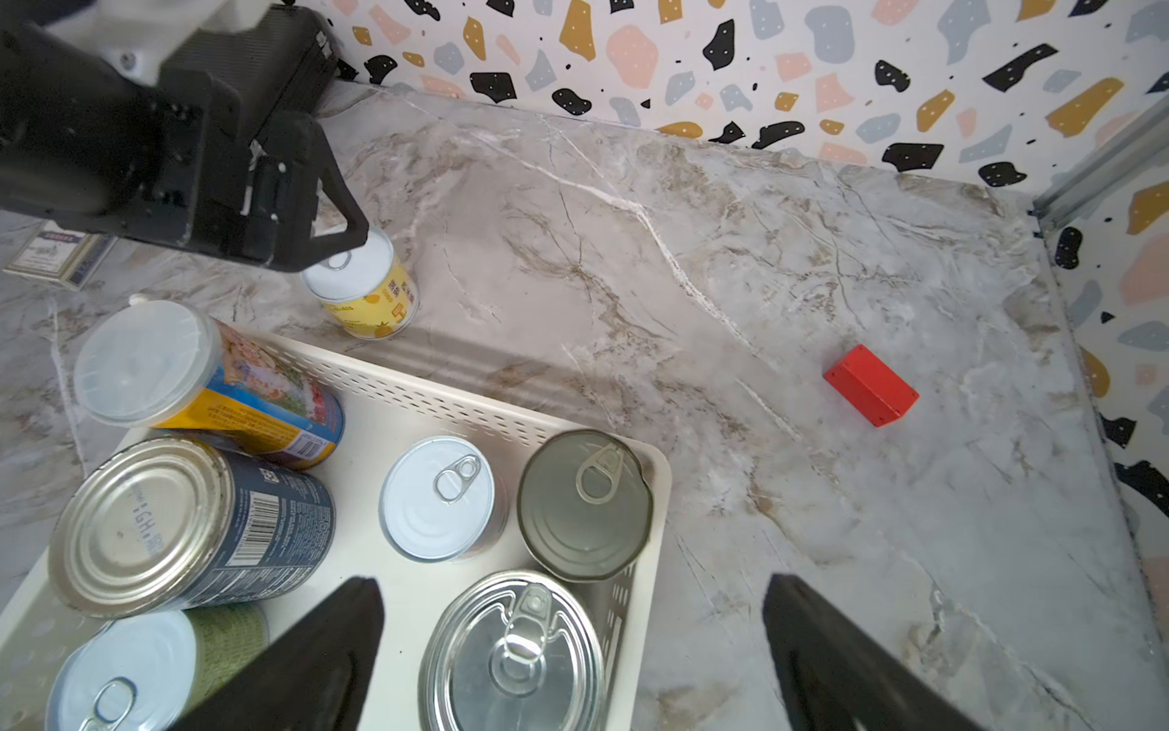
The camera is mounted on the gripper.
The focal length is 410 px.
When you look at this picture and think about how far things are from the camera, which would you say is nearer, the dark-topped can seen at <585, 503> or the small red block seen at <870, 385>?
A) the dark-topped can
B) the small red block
A) the dark-topped can
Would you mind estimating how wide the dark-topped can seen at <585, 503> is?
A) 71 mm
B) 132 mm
A) 71 mm
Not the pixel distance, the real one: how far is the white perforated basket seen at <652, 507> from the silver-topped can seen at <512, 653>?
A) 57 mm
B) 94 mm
B) 94 mm
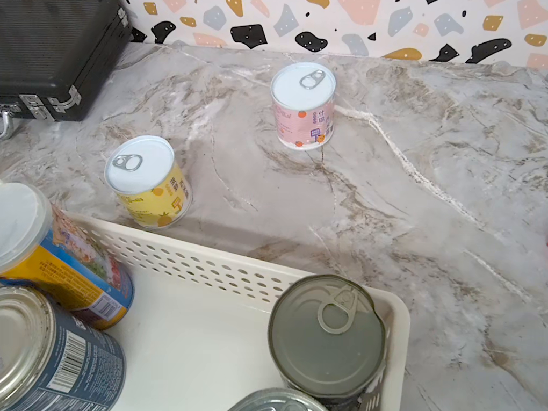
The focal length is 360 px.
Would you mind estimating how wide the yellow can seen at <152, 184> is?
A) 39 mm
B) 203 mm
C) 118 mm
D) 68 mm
D) 68 mm
